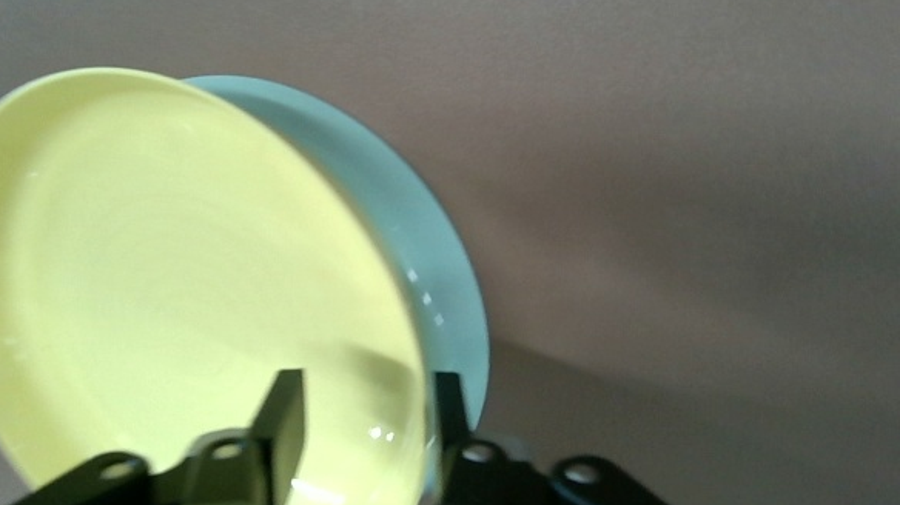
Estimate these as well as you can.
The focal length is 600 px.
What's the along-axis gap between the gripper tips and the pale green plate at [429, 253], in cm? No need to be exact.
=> 2 centimetres more.
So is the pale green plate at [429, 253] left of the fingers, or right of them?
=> The pale green plate at [429, 253]? right.
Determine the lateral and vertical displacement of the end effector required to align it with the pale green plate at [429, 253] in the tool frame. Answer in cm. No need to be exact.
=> Shift 2 centimetres to the right and 4 centimetres up.
